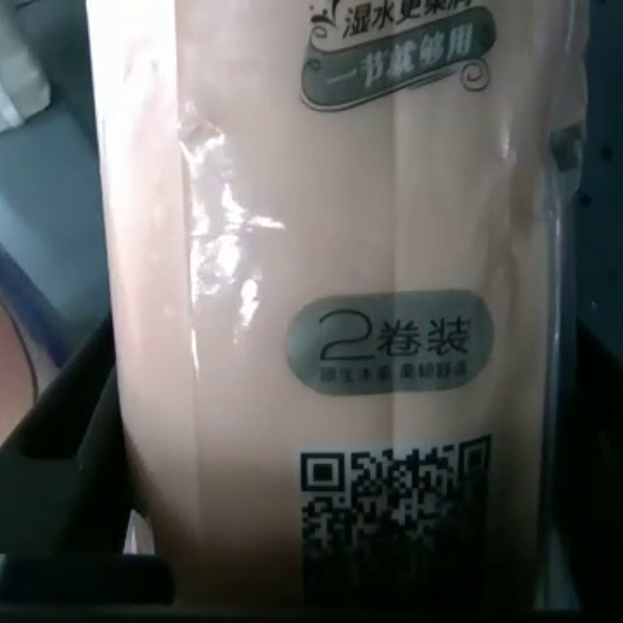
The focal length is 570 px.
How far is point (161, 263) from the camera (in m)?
0.075
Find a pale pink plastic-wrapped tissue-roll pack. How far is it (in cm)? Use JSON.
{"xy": [343, 135], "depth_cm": 6.8}
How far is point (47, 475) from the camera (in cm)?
7.7
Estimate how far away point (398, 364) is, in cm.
7.3
